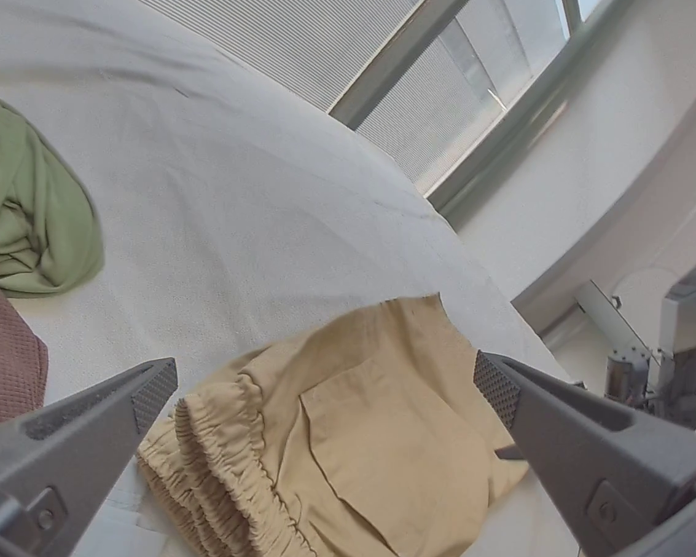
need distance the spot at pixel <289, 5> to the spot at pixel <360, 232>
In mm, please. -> 988 millimeters.
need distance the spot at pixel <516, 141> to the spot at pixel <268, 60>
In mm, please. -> 1642 millimeters.
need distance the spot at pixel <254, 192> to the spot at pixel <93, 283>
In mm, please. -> 237 millimeters.
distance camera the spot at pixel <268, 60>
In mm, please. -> 1006 millimeters.
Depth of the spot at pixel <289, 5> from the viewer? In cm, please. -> 86.5 centimeters.
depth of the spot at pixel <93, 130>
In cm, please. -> 21.4 centimeters.
